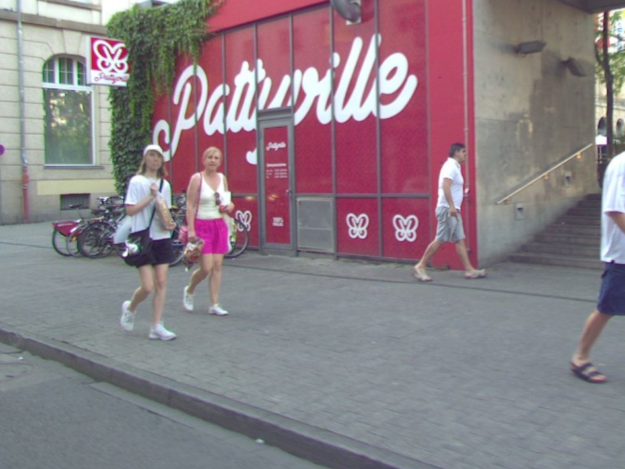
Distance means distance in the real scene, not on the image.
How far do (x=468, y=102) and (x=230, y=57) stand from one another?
5.81 m

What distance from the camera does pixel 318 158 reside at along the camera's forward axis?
11338 mm

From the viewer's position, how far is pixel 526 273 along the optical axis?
8.39m

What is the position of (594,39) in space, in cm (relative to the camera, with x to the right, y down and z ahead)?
(512, -344, 1119)

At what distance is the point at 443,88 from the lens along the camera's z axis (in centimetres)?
909

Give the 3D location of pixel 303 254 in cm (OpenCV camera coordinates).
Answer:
(-12, 34, 1173)

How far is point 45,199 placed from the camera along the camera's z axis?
25708 mm

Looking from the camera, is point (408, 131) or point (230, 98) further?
point (230, 98)

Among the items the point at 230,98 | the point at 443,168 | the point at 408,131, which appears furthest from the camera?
the point at 230,98

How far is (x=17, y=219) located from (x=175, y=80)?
1311 cm

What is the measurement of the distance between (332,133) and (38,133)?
1767cm

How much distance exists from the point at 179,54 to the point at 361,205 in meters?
5.92

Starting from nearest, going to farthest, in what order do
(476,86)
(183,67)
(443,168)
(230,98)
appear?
(443,168) < (476,86) < (230,98) < (183,67)

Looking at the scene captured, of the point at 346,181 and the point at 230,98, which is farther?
the point at 230,98

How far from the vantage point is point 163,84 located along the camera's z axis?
14734 mm

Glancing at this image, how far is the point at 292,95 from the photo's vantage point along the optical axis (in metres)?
11.7

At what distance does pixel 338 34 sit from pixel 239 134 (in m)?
3.11

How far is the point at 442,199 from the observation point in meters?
8.01

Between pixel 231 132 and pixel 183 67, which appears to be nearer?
pixel 231 132

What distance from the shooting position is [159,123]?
49.5ft

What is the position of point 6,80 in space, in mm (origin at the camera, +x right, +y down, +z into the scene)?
(-10520, -5260, 24605)

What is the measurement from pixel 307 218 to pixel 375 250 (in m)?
1.80

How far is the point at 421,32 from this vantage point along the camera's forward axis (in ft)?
30.8
